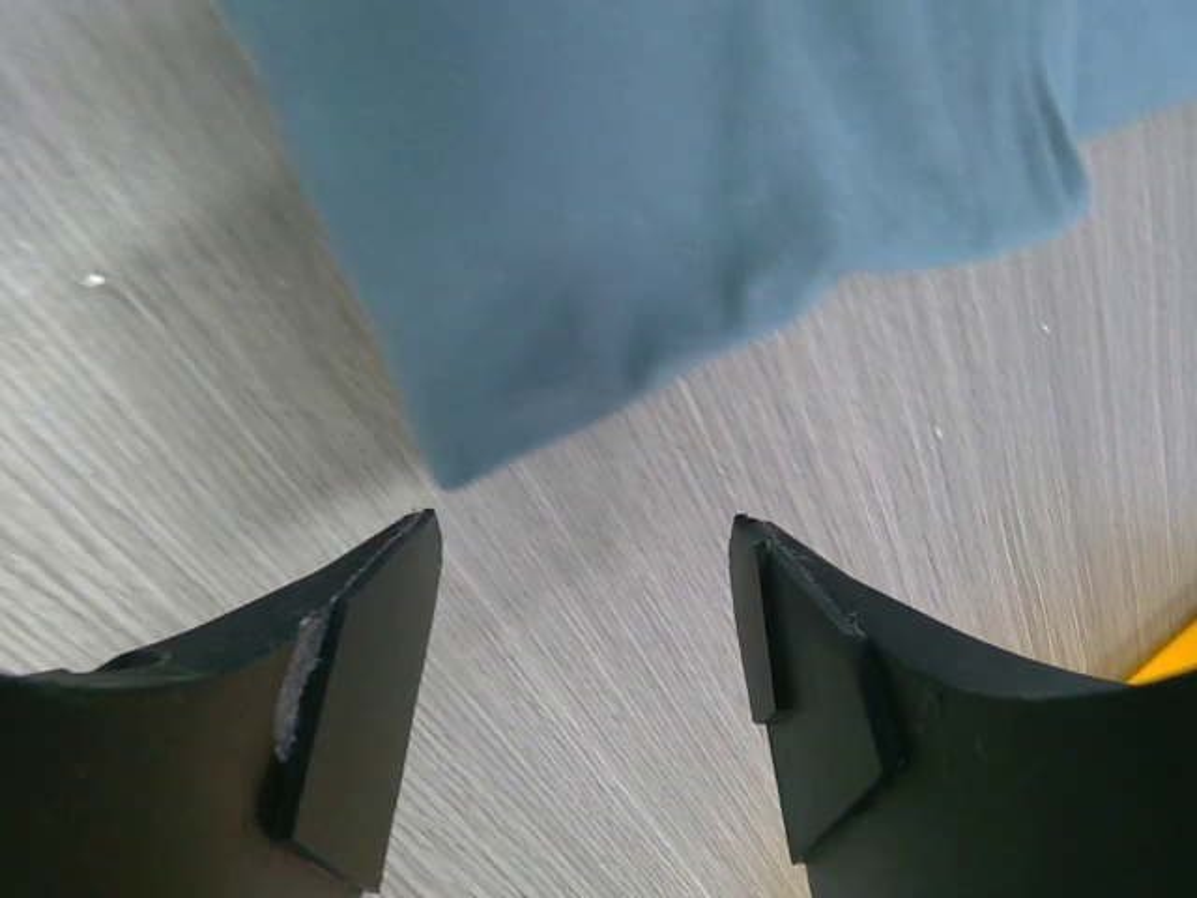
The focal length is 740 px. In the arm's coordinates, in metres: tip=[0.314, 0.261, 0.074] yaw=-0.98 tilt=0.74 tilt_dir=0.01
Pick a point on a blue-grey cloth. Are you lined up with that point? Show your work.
Blue-grey cloth: at (575, 197)
Going straight down, the gripper lands at: (494, 462)
Gap right in the picture ≈ 0.010 m
Gap up in the picture ≈ 0.068 m
Picture right, in the arm's axes = (cos(yaw), sin(yaw)) = (cos(-0.98), sin(-0.98)) = (0.557, -0.830)
Picture up, in the arm's axes = (-sin(yaw), cos(yaw)) = (0.830, 0.557)
Move = gap right * picture right + gap up * picture up = 0.010 * (0.557, -0.830) + 0.068 * (0.830, 0.557) = (0.062, 0.030) m
New position = tip + move = (0.314, 0.261) + (0.062, 0.030) = (0.376, 0.291) m
Distance to move = sqrt(0.062^2 + 0.030^2) = 0.069 m
Lined up (within 0.02 m)? 0.069 >= 0.02, so no
